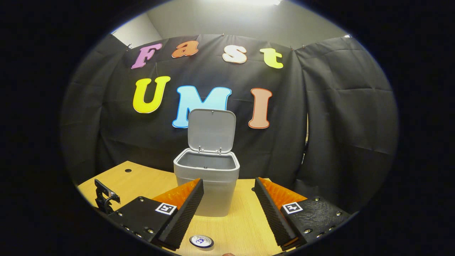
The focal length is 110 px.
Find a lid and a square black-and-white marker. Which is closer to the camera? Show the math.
Lid: pixel (210, 122), depth ≈ 44.0 cm
Square black-and-white marker: pixel (293, 207), depth ≈ 6.0 cm
Depths: 6.0 < 44.0
Closer: square black-and-white marker
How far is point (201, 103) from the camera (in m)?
0.643
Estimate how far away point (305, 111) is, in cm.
64.5
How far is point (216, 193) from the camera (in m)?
0.281
